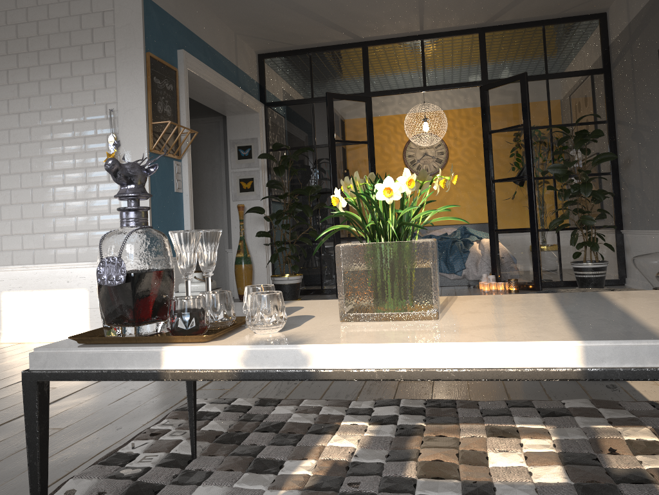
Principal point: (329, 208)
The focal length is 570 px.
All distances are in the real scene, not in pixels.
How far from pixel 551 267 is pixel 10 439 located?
5.55m

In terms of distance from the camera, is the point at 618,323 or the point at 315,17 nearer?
the point at 618,323

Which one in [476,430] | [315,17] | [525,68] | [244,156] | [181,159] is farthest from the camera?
[244,156]

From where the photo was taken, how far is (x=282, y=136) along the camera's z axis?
700 cm

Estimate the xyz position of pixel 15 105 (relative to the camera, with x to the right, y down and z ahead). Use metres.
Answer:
(-2.49, -0.82, 4.51)

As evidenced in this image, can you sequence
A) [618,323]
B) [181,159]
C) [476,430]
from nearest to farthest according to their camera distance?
[618,323], [476,430], [181,159]

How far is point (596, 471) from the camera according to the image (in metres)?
1.55

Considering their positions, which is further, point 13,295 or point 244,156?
point 244,156

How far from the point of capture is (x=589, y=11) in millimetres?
6250

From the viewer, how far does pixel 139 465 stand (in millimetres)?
1772

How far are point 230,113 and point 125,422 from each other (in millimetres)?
4973

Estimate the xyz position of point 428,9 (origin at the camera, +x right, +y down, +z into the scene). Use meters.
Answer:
(1.03, -2.07, 5.96)

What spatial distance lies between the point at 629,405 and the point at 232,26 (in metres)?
5.28

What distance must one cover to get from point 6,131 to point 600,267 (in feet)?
18.2

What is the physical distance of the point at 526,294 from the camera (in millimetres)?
1601

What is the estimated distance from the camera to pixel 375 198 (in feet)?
4.39

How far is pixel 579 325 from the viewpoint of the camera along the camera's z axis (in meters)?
1.09

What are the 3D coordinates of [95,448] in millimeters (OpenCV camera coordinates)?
(-819, 841, 1994)

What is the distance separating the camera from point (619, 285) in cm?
613

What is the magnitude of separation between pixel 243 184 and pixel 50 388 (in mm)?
4203

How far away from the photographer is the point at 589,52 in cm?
631

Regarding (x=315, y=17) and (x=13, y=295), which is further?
(x=315, y=17)

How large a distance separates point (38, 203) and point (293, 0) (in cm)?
297
